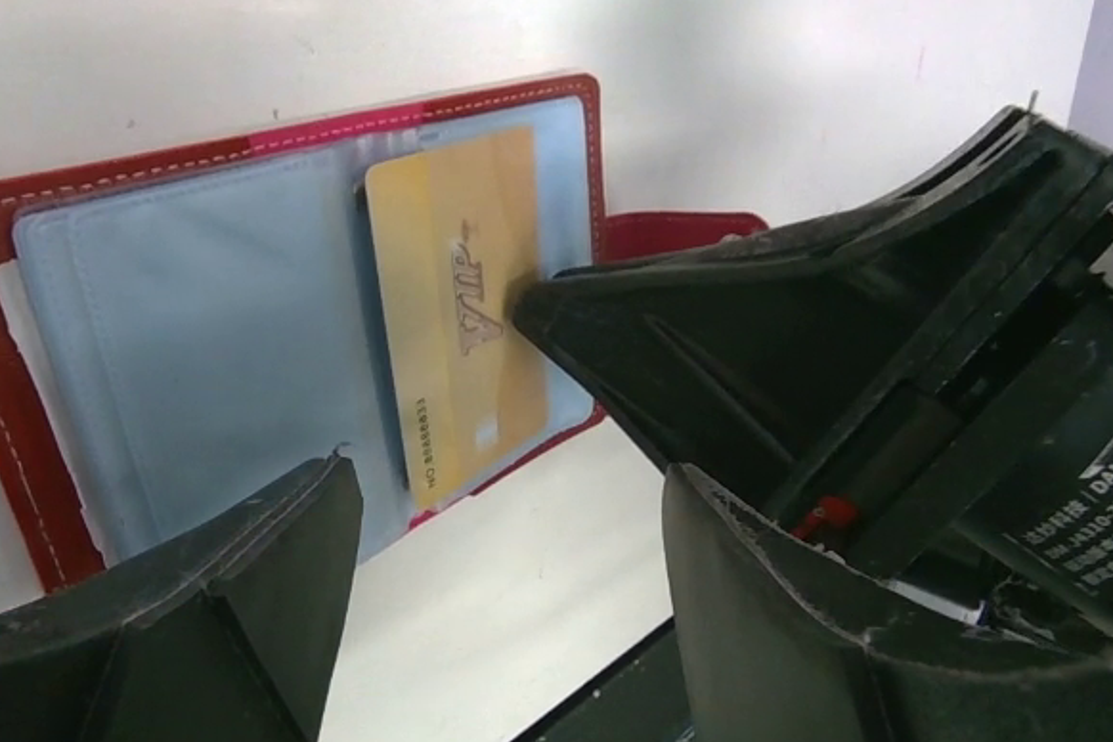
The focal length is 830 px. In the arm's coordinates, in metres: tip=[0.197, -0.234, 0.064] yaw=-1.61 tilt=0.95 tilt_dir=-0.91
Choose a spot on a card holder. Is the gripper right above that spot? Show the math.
Card holder: pixel (192, 249)
Where the gripper would land: (339, 404)
Offset right in the picture ≈ -0.029 m
Offset up in the picture ≈ 0.039 m
Picture right, in the arm's axes = (cos(yaw), sin(yaw)) = (cos(-1.61), sin(-1.61)) = (-0.039, -0.999)
Picture up, in the arm's axes = (-sin(yaw), cos(yaw)) = (0.999, -0.039)
Move = offset right × picture right + offset up × picture up = -0.029 × (-0.039, -0.999) + 0.039 × (0.999, -0.039) = (0.040, 0.027) m
New position = tip + move = (0.197, -0.234) + (0.040, 0.027) = (0.237, -0.207) m
Length of the move = √(0.040² + 0.027²) = 0.048 m
Lined up (within 0.02 m)? 0.048 ≥ 0.02, so no
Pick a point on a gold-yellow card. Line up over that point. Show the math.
Gold-yellow card: pixel (452, 197)
Where the gripper would land: (339, 404)
Offset right in the picture ≈ 0.032 m
Offset up in the picture ≈ 0.042 m
Picture right, in the arm's axes = (cos(yaw), sin(yaw)) = (cos(-1.61), sin(-1.61)) = (-0.039, -0.999)
Picture up, in the arm's axes = (-sin(yaw), cos(yaw)) = (0.999, -0.039)
Move = offset right × picture right + offset up × picture up = 0.032 × (-0.039, -0.999) + 0.042 × (0.999, -0.039) = (0.041, -0.034) m
New position = tip + move = (0.197, -0.234) + (0.041, -0.034) = (0.238, -0.268) m
Length of the move = √(0.041² + (-0.034)²) = 0.053 m
Lined up before the move (within 0.02 m)? 0.053 ≥ 0.02, so no
